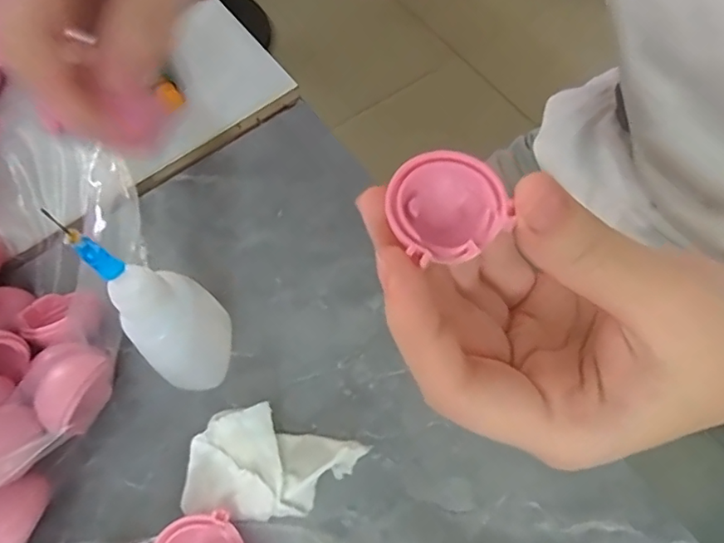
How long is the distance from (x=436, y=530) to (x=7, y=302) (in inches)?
7.55

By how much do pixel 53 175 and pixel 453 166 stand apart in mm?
216

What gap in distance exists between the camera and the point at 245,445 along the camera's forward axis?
0.188 metres

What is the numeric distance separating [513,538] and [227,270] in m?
0.150

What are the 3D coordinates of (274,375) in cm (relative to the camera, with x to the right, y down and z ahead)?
(-3.4, 4.1, 21.0)

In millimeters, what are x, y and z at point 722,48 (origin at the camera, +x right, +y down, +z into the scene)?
(149, -92, 223)

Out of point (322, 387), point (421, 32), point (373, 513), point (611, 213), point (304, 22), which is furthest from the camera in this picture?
point (421, 32)

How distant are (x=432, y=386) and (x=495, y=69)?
1.331 feet

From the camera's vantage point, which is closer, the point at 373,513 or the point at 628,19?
the point at 373,513

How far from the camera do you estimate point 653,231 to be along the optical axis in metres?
0.326

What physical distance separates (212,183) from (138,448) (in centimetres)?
12.2

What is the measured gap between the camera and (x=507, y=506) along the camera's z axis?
182mm

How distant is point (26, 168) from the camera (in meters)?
0.269

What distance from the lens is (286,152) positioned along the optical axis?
0.258 meters

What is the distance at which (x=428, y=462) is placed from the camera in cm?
19.1

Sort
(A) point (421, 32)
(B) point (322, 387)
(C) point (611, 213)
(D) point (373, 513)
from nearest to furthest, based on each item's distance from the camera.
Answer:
(D) point (373, 513) < (B) point (322, 387) < (C) point (611, 213) < (A) point (421, 32)

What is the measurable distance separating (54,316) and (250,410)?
0.322ft

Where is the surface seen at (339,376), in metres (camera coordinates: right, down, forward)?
(-0.009, 0.041, 0.208)

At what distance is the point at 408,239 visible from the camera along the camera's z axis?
0.428ft

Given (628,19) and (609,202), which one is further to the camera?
(609,202)

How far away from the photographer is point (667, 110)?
264 mm

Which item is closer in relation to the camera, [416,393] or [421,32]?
[416,393]

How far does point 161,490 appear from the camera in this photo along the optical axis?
197mm
